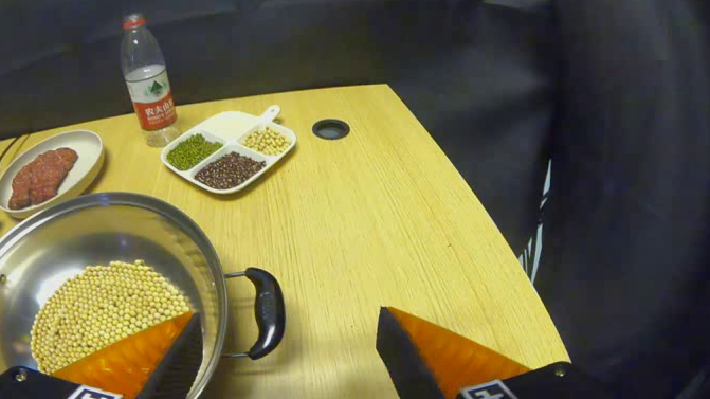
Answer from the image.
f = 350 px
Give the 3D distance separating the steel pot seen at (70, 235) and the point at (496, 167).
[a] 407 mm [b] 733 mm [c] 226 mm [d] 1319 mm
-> [b] 733 mm
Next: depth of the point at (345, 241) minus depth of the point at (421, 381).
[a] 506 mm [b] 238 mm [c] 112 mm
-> [b] 238 mm
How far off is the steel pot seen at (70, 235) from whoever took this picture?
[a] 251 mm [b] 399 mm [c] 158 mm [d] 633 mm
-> [a] 251 mm
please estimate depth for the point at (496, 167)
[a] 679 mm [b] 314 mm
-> [a] 679 mm
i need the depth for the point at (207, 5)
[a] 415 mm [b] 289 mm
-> [a] 415 mm
